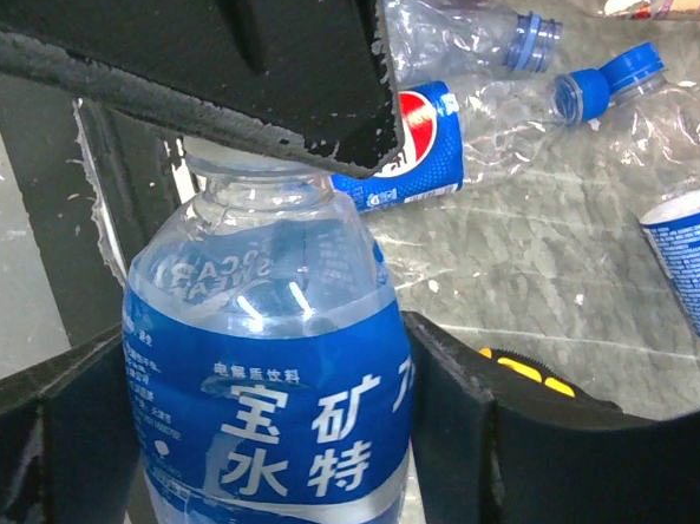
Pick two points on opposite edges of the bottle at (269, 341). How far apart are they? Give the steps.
Real size ≈ 5.6 cm
Edges: (125, 341), (407, 341)
Size in the image = 407 - 125 = 282 px
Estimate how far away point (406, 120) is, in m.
0.278
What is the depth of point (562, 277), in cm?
33.2
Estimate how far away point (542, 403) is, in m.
0.080
